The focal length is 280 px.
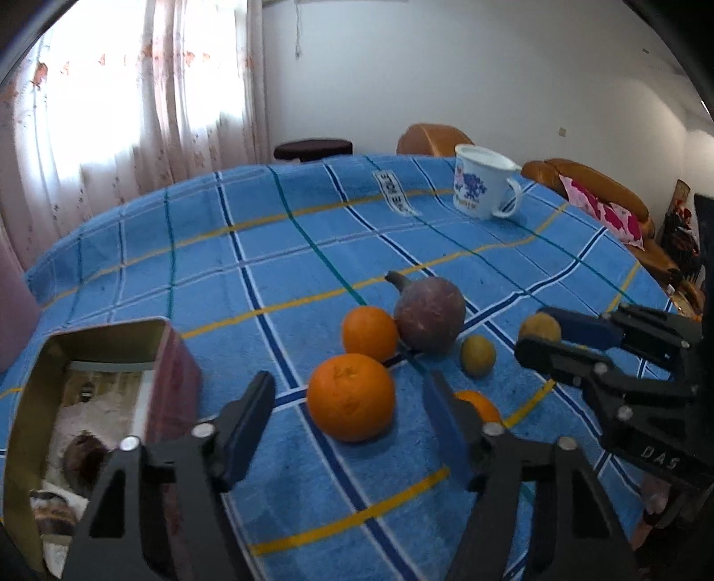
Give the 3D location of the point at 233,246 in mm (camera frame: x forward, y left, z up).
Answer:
(284, 131, 67)

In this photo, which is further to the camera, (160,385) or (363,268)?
(363,268)

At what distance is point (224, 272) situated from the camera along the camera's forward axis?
0.25m

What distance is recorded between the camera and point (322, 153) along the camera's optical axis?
1.74 meters

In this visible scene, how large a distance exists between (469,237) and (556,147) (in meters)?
2.85

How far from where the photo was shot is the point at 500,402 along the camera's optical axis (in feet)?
0.49

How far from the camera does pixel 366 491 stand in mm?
114

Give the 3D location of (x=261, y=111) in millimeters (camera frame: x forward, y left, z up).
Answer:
(1755, 724, 1611)

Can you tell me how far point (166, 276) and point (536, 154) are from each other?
9.790 feet

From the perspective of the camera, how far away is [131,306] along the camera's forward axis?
210 mm

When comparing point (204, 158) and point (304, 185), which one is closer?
point (304, 185)

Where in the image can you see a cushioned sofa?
[593,191]

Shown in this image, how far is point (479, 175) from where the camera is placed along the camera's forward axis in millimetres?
318

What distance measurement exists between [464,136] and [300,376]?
151.6cm

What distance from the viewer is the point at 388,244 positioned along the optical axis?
28.7 centimetres

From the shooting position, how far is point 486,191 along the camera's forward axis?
332mm

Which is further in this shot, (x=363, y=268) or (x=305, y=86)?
(x=305, y=86)

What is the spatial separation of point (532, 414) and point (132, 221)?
0.47 metres
